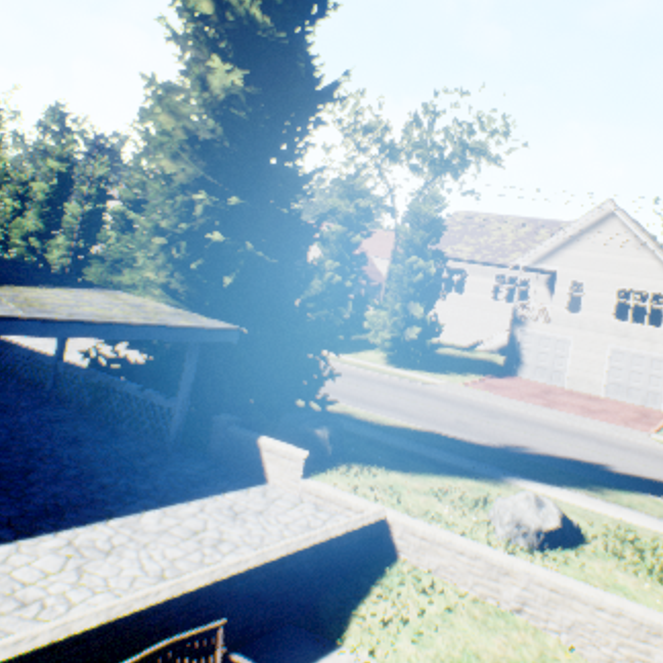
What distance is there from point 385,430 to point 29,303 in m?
11.6

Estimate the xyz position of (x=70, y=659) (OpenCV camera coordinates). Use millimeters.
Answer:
(-2716, 3435, 8395)

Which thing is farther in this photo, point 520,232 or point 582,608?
point 520,232

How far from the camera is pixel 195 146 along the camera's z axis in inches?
647

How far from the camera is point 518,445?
22738 mm

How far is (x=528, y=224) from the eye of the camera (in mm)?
48816

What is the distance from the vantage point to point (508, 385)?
121 feet

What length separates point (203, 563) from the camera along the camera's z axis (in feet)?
36.0

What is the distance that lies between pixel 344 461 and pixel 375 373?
676 inches

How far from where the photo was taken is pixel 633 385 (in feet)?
116

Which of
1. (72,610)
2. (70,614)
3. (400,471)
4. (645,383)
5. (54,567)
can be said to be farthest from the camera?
(645,383)

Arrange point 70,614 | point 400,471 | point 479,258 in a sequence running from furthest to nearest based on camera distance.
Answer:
point 479,258 → point 400,471 → point 70,614

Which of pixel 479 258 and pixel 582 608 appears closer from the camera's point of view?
pixel 582 608

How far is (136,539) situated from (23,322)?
414cm

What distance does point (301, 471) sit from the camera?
47.8 feet

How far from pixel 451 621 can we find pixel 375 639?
1.29 meters

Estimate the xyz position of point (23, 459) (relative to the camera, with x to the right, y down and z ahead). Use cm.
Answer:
(-585, 230, 1453)

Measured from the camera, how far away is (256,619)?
1081 cm

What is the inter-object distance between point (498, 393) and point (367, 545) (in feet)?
75.6

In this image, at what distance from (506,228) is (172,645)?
44.8 m

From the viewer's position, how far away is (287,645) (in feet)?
36.2

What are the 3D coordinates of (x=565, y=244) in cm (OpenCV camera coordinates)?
(1424, -524, 3781)

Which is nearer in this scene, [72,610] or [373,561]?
[72,610]
